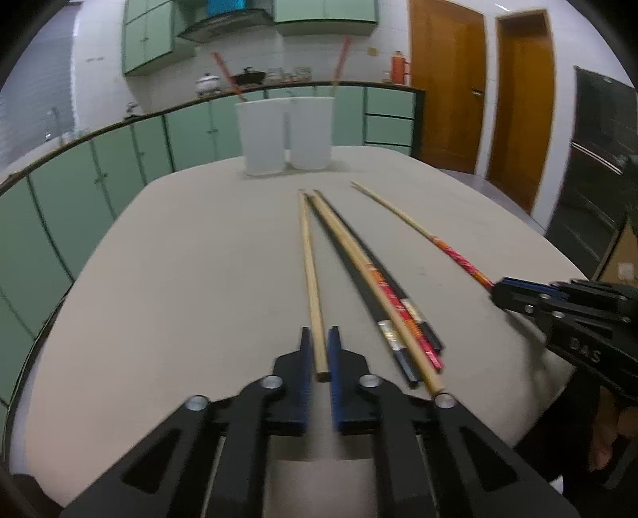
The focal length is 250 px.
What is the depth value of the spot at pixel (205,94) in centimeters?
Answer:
approx. 155.3 cm
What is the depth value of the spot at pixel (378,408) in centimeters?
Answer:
approx. 6.7 cm
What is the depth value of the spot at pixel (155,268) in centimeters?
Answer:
approx. 18.8 cm
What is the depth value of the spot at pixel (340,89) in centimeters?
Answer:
approx. 140.8 cm
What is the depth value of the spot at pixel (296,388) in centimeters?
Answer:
approx. 7.8 cm
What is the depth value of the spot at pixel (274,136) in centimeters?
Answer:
approx. 33.2 cm
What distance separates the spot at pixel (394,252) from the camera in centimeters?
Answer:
approx. 19.7 cm
